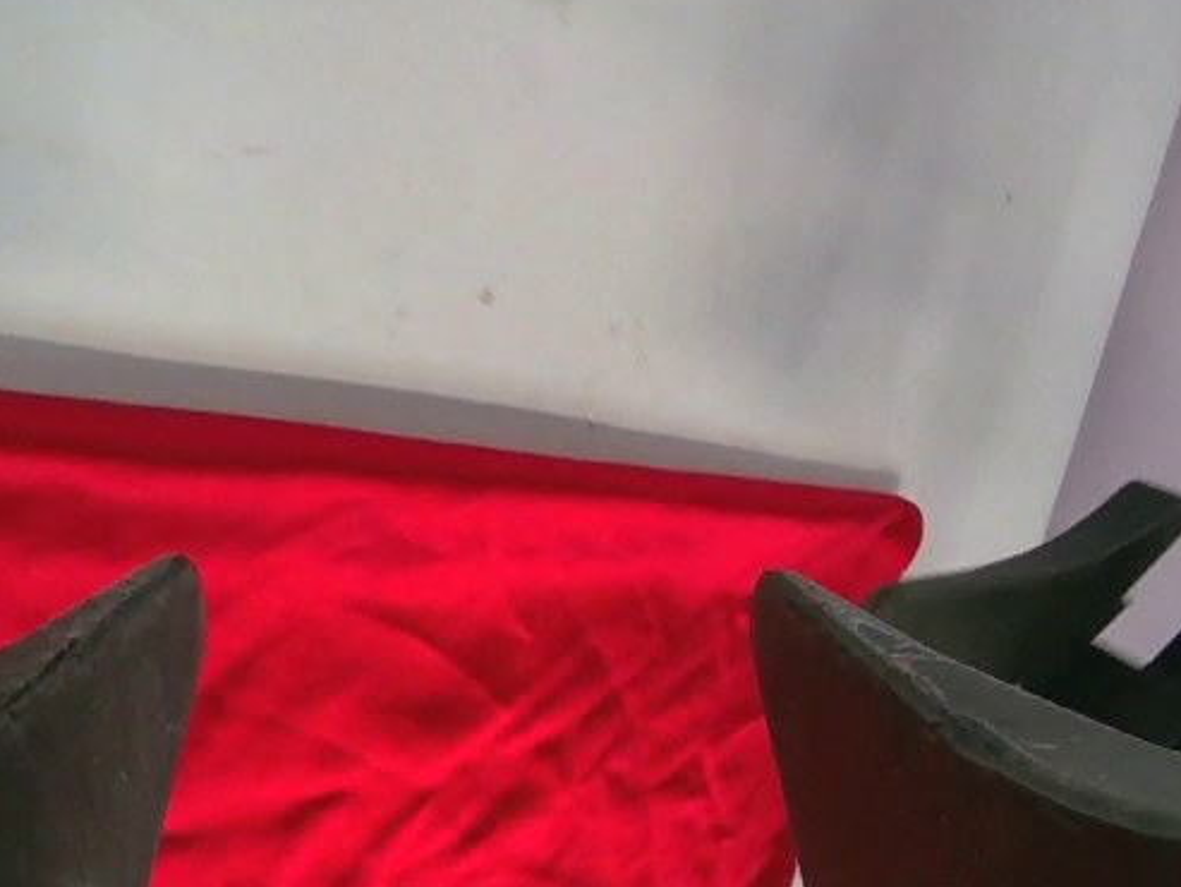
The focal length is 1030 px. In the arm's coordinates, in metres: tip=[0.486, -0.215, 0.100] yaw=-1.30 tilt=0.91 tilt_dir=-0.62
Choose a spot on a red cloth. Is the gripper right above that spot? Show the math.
Red cloth: pixel (480, 818)
Going straight down, the gripper lands at: (179, 457)
Offset right in the picture ~ 0.087 m
Offset up in the picture ~ -0.142 m
Picture right, in the arm's axes = (cos(yaw), sin(yaw)) = (cos(-1.30), sin(-1.30)) = (0.267, -0.964)
Picture up, in the arm's axes = (-sin(yaw), cos(yaw)) = (0.964, 0.267)
Move = offset right * picture right + offset up * picture up = 0.087 * (0.267, -0.964) + (-0.142) * (0.964, 0.267) = (-0.114, -0.122) m
Target = tip + move = (0.486, -0.215) + (-0.114, -0.122) = (0.372, -0.337) m
Length of the move = sqrt((-0.114)**2 + (-0.122)**2) = 0.167 m
Lined up (within 0.02 m)? 0.167 >= 0.02, so no
